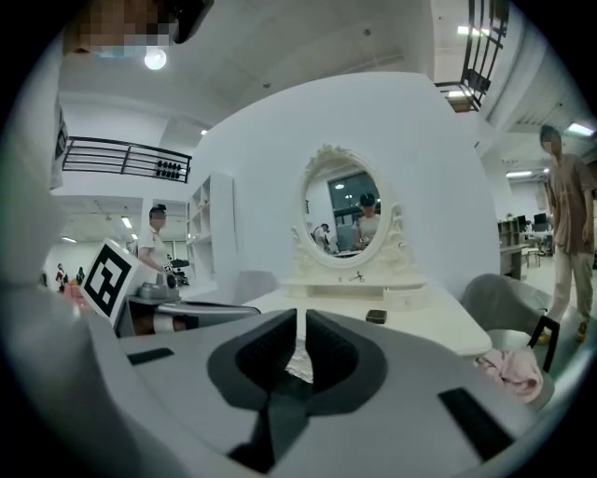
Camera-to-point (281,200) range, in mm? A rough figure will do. 1032mm
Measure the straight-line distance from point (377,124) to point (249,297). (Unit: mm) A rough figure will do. 1534mm
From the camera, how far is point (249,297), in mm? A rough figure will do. 1118mm
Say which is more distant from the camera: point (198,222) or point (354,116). point (198,222)
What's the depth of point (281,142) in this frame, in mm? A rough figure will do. 1036mm
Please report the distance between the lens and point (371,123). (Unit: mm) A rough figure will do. 630mm
